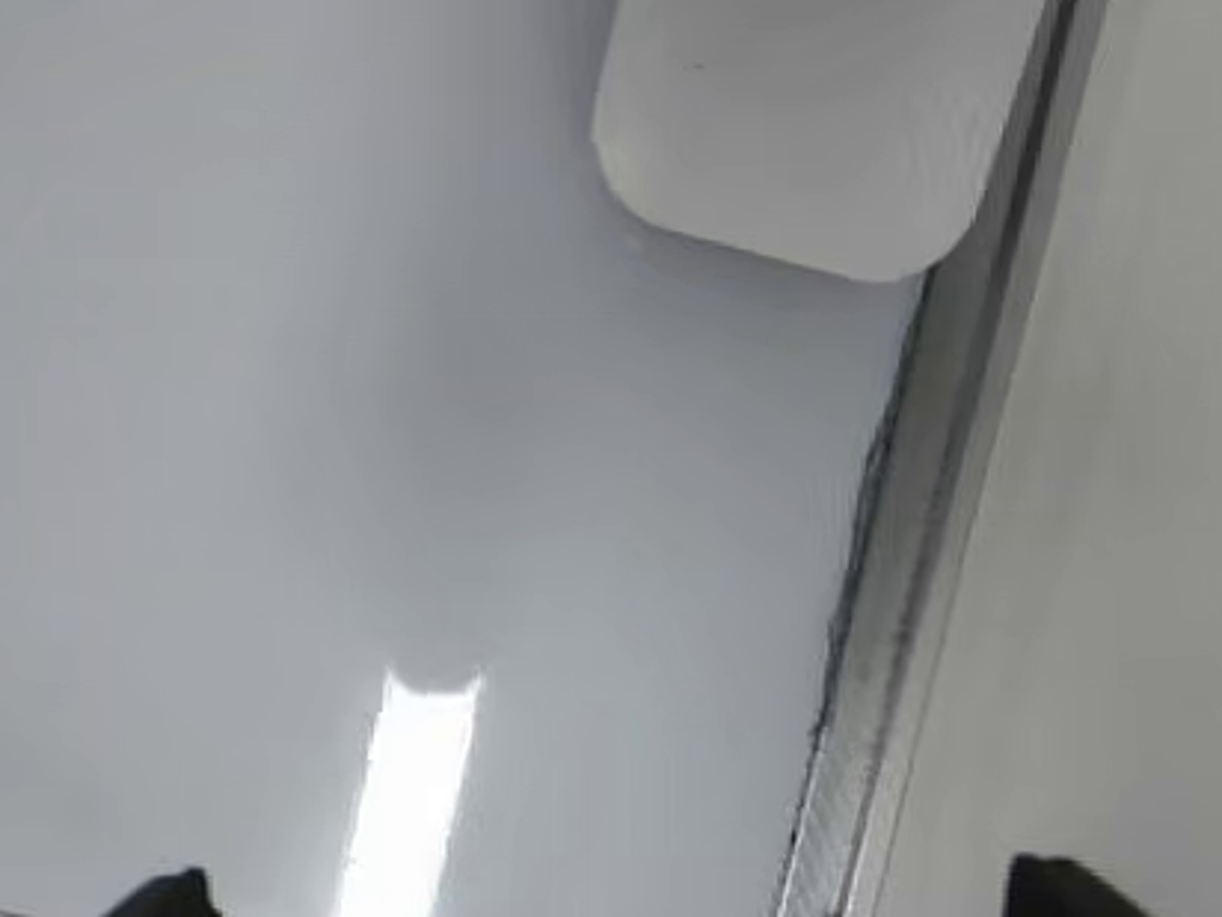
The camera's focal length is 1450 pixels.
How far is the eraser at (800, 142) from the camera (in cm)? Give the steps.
Real span ≈ 6.5 cm
Edges: (594, 142), (998, 142)
Span in pixels = 998 - 594 = 404 px
Depth = focal length × real span / span in pixels = 1450 × 6.5 / 404 = 23.3 cm
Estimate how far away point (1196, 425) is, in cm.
26.8
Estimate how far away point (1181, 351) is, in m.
0.266
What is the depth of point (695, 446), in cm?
25.7
